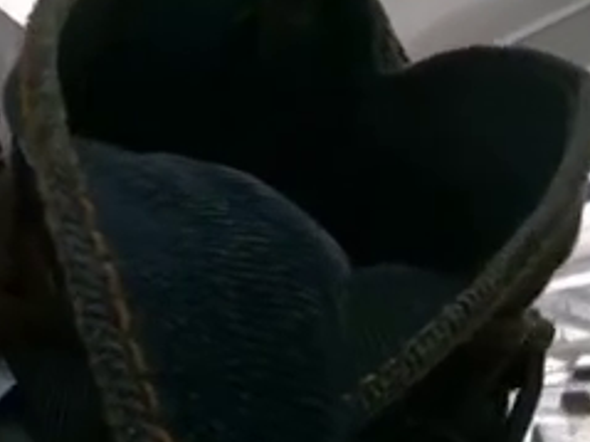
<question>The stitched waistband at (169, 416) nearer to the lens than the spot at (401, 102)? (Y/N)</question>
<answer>Y</answer>
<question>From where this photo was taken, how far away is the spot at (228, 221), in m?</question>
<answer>0.084</answer>
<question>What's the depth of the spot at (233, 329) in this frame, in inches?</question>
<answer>2.9</answer>
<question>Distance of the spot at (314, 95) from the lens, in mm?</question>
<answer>153</answer>
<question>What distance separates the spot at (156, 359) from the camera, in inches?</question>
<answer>2.8</answer>
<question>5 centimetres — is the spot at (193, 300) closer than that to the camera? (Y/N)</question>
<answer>N</answer>
